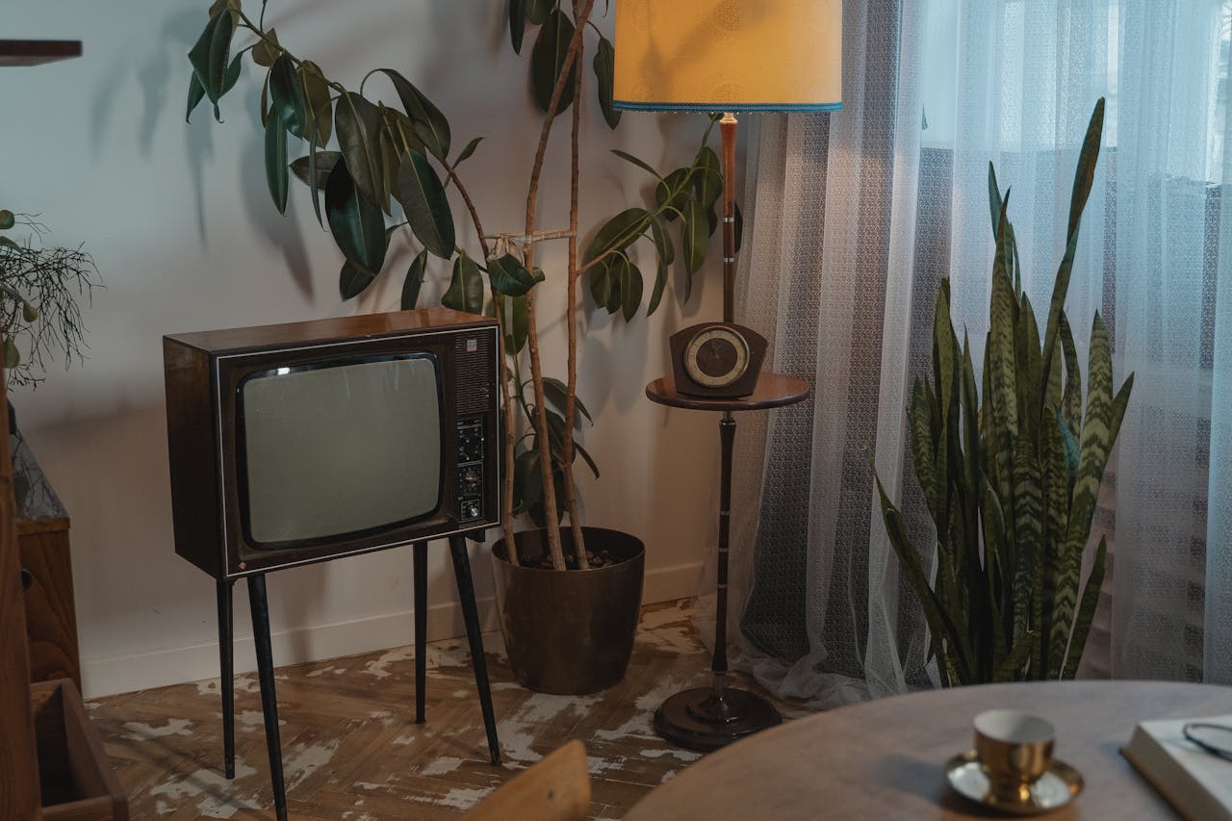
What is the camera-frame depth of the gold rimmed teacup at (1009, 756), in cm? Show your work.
Edges: (1014, 710), (1014, 804)
Physical span parallel to the image plane ≈ 6.9 cm
Apparent span = 804 - 710 = 94 px
Focal length ≈ 1310 px
Distance from the camera = focal length * physical span / apparent span = 1310 * 6.9 / 94 = 96.2 cm
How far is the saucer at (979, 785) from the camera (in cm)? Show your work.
Edges: (945, 779), (1082, 788)
Physical span parallel to the image plane ≈ 10.3 cm
Apparent span = sqrt((1082 - 945)^2 + (788 - 779)^2) = 137 px
Distance from the camera = focal length * physical span / apparent span = 1310 * 10.3 / 137 = 98.5 cm
